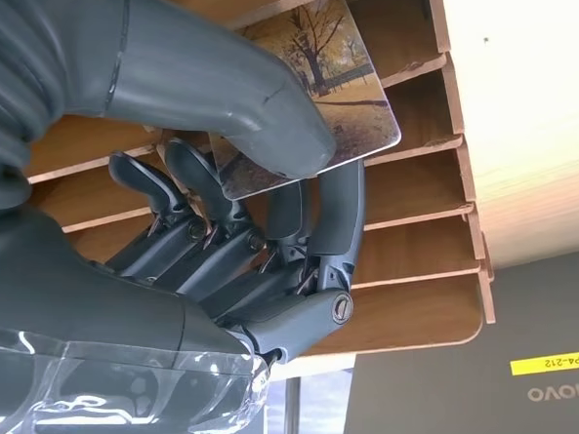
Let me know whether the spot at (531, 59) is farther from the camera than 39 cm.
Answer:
no
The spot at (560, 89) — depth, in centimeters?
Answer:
Maybe 23.9 cm.
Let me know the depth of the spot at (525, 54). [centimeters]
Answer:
That's 22.6 cm.
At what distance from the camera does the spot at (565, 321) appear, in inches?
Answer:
Estimated at 12.3 in.
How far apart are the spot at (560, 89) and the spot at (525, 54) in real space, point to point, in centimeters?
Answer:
Roughly 3.6 cm.
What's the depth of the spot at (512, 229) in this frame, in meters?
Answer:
Maybe 0.340 m.
